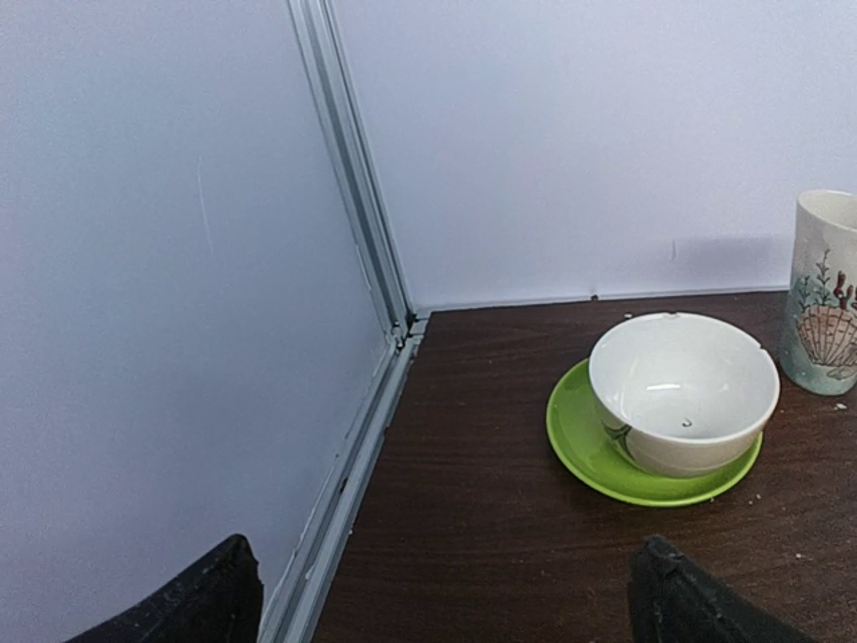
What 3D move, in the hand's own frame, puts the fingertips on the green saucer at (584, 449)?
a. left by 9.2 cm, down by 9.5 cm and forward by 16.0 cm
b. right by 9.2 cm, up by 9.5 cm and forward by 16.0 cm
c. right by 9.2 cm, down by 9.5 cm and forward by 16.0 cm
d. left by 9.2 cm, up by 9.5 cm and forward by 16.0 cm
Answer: c. right by 9.2 cm, down by 9.5 cm and forward by 16.0 cm
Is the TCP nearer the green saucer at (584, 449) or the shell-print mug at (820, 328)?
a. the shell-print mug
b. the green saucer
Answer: b. the green saucer
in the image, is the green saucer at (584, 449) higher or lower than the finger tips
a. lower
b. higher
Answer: b. higher
